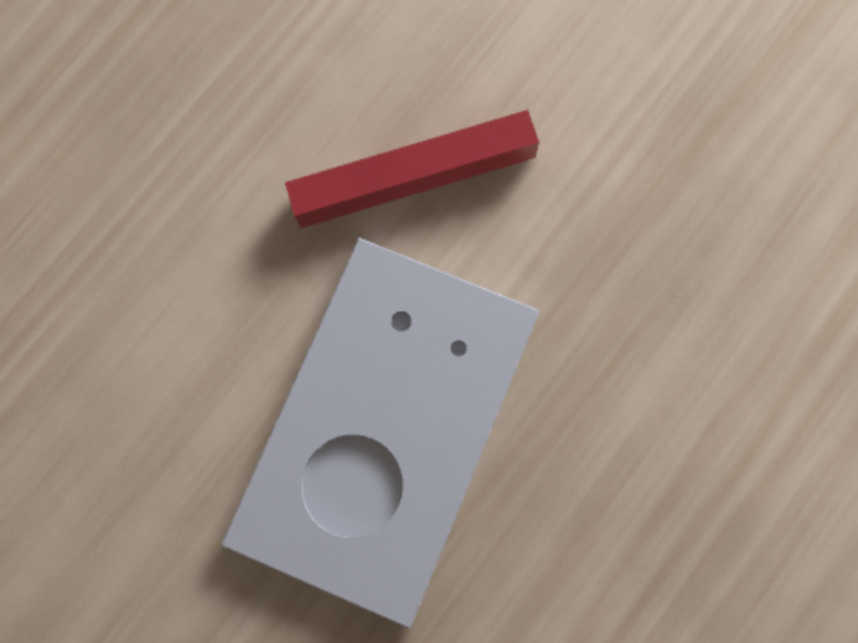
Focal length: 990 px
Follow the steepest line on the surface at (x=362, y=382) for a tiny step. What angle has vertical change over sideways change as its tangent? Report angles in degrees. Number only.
0
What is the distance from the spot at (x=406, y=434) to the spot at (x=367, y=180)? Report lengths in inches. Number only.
3
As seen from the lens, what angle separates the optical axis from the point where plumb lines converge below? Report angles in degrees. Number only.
11
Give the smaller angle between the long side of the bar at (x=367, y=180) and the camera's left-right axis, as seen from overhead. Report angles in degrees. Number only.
17
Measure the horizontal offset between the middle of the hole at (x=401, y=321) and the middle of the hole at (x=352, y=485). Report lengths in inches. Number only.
2
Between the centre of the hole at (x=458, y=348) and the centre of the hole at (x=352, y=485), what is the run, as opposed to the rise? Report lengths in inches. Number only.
2
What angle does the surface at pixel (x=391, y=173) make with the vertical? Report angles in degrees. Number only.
90
